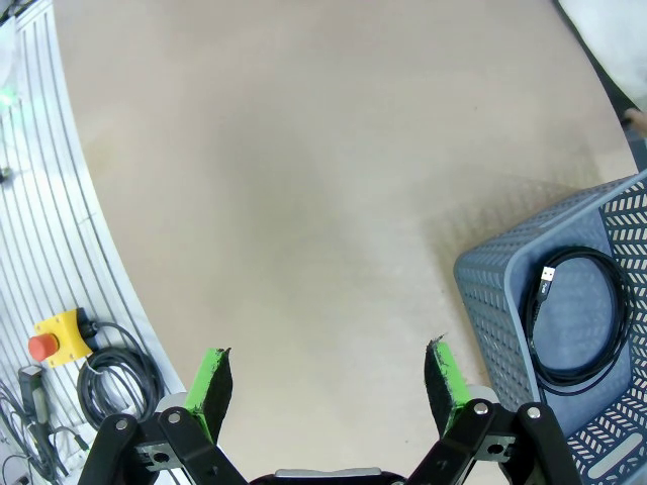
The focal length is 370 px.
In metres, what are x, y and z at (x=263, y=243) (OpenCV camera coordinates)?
(-0.056, -0.008, 0.336)

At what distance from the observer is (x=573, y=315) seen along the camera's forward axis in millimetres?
338

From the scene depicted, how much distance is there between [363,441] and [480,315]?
6.99 inches

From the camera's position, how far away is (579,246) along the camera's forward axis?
329 millimetres

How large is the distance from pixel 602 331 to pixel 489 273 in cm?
24.6

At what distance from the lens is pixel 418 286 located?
13.31 inches

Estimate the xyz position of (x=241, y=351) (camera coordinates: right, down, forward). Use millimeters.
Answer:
(-80, 96, 341)

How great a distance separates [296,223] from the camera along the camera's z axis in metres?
0.34

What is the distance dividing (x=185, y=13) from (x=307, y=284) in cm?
32.5

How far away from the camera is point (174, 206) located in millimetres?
334

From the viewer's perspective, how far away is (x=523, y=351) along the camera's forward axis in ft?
0.71

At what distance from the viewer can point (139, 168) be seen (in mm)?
332

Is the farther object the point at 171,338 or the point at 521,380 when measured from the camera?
the point at 171,338

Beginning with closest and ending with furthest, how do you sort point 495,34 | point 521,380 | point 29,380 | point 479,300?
point 521,380
point 479,300
point 495,34
point 29,380

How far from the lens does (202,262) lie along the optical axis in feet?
1.10

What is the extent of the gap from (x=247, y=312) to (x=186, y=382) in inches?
4.04

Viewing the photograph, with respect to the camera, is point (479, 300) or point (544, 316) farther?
point (544, 316)
